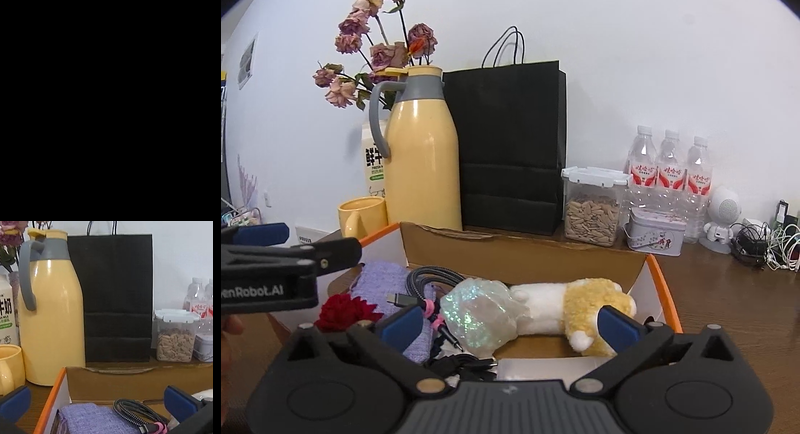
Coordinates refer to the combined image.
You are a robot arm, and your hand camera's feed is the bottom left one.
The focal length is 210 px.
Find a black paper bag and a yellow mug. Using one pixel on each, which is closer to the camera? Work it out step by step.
Black paper bag: at (116, 294), depth ≈ 51.4 cm
Yellow mug: at (1, 370), depth ≈ 33.4 cm
Depths: 33.4 < 51.4
Closer: yellow mug
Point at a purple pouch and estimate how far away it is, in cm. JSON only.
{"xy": [96, 420], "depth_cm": 24.5}
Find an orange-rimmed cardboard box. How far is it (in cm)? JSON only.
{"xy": [48, 401], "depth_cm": 23.6}
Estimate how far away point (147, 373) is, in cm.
33.5
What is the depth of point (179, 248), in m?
0.575
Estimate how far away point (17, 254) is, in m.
0.477
